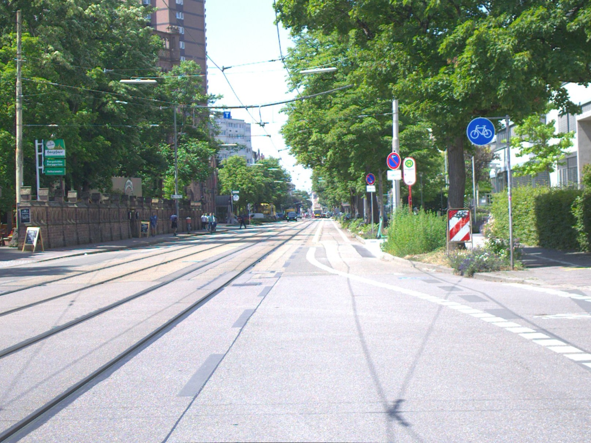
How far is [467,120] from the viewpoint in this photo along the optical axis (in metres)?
27.7

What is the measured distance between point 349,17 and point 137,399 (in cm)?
2736

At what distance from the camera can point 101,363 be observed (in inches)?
514

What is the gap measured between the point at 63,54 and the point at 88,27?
396 cm

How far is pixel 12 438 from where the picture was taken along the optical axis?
8.72 metres

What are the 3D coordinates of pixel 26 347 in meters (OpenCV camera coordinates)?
(-3.19, 1.48, 14.95)

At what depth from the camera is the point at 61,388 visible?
11251mm

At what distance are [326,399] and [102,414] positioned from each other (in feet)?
5.83

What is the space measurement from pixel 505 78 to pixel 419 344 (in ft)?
44.2

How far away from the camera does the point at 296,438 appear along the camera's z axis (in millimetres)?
8335

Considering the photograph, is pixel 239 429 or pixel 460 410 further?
pixel 460 410

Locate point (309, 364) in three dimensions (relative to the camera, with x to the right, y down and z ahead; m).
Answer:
(0.13, 1.38, 12.25)

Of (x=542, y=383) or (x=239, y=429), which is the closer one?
(x=239, y=429)

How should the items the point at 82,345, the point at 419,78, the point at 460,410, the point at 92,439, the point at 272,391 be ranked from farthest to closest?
the point at 419,78 → the point at 82,345 → the point at 272,391 → the point at 460,410 → the point at 92,439

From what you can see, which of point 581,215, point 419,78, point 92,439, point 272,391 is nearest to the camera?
point 92,439

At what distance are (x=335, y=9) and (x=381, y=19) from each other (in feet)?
6.30

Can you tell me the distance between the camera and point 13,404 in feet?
33.9

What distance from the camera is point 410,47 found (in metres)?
29.8

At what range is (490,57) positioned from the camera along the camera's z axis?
26035 mm

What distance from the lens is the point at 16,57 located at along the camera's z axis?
6176 centimetres

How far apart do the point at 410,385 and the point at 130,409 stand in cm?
240

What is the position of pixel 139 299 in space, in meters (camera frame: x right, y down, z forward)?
(-2.88, 1.43, 23.38)

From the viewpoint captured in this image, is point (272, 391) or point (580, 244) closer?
point (272, 391)
